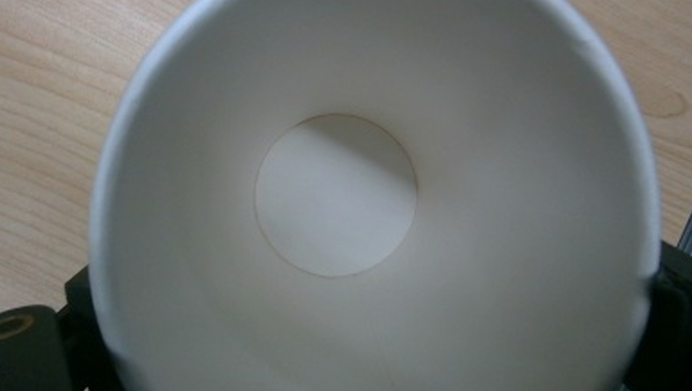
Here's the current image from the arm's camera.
lens-to-surface at [8, 262] distance (metres): 0.146
lens-to-surface at [640, 85] distance (metres): 0.165
camera depth of the surface at [665, 220] (metres): 0.164
the surface at [49, 242] observed depth (metres): 0.148
estimated depth of the surface at [2, 285] (metres): 0.146
the surface at [15, 229] depth from viewpoint (metres): 0.147
